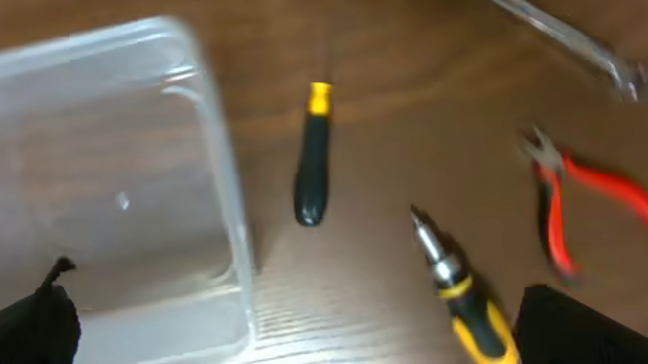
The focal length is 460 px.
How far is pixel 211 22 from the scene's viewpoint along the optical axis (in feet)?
1.06

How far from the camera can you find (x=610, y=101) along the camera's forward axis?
1.083 feet

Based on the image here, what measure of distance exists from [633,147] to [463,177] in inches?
4.65

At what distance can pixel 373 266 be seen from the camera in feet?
1.11

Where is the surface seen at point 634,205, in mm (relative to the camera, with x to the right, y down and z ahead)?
(215, 16, 335)

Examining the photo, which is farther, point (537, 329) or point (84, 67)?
point (84, 67)

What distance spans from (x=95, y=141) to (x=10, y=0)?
0.408 feet

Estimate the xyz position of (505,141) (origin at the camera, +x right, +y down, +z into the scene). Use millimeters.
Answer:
(127, -29, 332)

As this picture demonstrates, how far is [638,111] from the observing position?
0.33m

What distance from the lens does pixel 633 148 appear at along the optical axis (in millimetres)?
333

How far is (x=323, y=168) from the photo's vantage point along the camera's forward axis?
0.32 meters

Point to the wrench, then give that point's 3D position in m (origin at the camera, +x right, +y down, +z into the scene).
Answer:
(540,17), at (0.150, -0.114, 0.323)

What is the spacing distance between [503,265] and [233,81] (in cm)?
23.2

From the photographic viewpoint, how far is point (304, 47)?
1.066ft

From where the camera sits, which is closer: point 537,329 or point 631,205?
point 537,329

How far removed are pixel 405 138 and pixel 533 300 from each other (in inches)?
9.53

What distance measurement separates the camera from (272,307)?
13.38 inches
